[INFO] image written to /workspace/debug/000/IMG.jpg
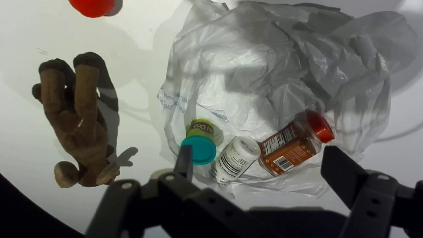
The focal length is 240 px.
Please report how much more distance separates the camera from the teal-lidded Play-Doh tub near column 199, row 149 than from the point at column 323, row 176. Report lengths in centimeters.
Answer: 17.9
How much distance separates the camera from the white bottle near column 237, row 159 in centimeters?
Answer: 35.4
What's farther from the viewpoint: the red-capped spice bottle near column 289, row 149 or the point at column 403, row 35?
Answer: red-capped spice bottle near column 289, row 149
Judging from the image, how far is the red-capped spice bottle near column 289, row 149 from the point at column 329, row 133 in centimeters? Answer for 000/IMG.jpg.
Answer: 5.5
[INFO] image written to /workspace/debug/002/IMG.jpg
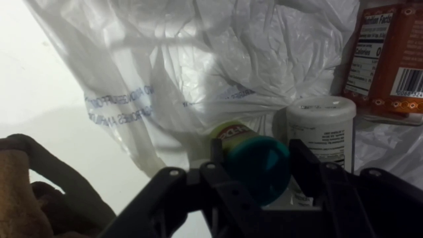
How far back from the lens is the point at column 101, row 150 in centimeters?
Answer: 21.1
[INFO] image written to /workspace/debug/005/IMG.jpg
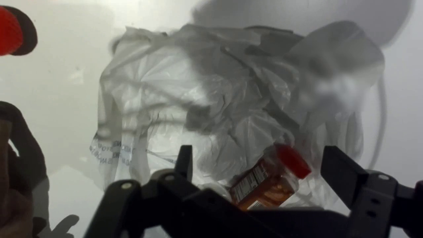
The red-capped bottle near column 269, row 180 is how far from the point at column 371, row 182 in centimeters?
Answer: 17.6
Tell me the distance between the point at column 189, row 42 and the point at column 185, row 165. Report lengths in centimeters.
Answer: 13.1
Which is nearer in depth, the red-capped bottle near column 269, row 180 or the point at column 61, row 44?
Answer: point at column 61, row 44
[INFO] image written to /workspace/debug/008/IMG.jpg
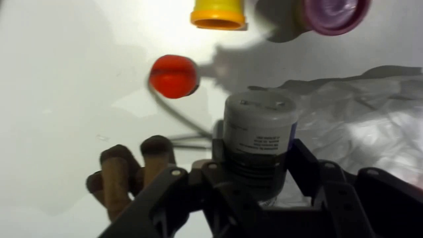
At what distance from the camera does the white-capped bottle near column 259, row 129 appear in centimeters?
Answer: 13.8
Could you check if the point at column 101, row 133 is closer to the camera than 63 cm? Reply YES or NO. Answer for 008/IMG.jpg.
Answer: YES
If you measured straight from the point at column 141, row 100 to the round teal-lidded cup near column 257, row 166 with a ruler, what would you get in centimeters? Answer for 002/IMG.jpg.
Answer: 8.6
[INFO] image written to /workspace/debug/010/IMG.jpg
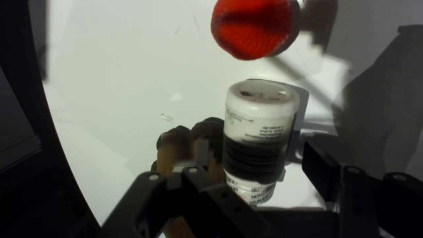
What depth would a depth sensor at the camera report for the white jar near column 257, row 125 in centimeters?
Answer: 14.0
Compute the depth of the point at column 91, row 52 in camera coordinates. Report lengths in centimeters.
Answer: 23.4
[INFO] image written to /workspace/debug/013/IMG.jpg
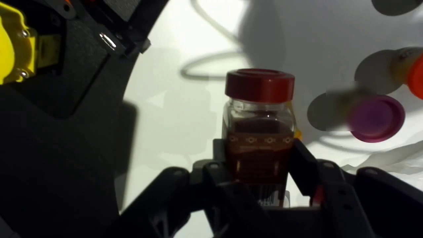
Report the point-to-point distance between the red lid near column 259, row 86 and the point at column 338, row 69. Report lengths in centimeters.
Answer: 18.6
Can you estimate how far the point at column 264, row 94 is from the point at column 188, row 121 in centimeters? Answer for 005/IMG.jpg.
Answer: 9.1
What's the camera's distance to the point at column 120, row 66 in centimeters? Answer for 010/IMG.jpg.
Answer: 22.6
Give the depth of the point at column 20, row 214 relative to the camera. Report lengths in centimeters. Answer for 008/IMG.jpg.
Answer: 33.7
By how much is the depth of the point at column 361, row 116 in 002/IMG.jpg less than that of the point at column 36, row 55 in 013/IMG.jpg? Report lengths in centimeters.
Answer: 9.9
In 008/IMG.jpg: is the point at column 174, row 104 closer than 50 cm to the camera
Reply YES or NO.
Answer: YES
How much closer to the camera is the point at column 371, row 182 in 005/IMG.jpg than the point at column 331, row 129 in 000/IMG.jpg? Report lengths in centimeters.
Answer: 22.6
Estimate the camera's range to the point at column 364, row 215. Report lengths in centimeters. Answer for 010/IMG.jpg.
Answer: 8.4
